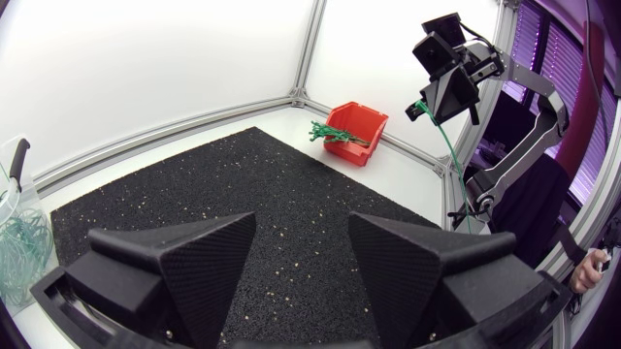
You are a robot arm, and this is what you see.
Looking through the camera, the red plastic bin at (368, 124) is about 73 cm away.
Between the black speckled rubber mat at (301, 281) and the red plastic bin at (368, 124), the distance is 59 cm.
